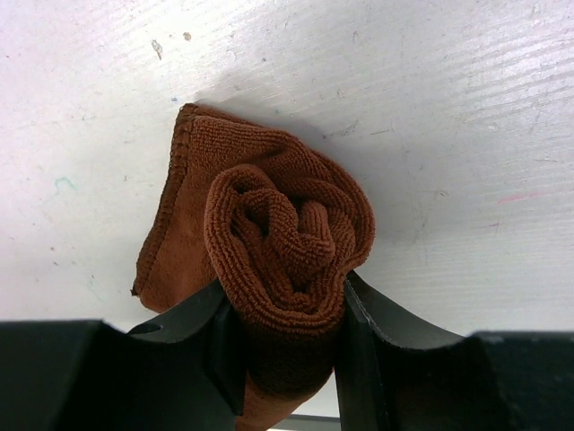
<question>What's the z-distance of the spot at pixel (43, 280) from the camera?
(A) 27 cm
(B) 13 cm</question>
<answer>A</answer>
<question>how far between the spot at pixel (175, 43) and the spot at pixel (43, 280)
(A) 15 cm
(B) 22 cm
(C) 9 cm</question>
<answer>B</answer>
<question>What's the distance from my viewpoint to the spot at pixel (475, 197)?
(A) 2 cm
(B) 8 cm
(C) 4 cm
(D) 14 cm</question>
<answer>D</answer>
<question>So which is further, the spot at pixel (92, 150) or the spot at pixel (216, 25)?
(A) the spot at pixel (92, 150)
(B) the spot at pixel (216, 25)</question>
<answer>A</answer>
